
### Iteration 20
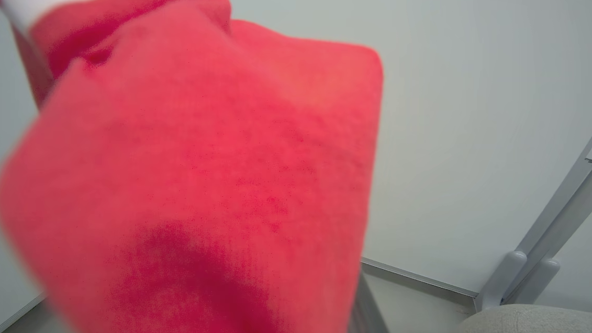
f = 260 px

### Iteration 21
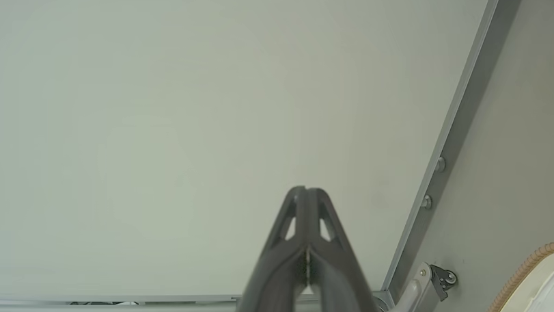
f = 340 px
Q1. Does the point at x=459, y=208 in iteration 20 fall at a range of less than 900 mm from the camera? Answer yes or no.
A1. Yes

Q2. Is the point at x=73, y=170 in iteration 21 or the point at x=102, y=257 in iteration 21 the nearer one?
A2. When the point at x=73, y=170 in iteration 21 and the point at x=102, y=257 in iteration 21 are compared by distance to the camera, the closer is the point at x=73, y=170 in iteration 21.

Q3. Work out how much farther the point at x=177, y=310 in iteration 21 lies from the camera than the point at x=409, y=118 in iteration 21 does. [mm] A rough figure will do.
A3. Seen from the camera, the point at x=177, y=310 in iteration 21 lies further off than the point at x=409, y=118 in iteration 21 by about 133 mm.

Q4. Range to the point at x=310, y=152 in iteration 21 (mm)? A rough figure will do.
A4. Measured from the camera, the point at x=310, y=152 in iteration 21 is 713 mm away.

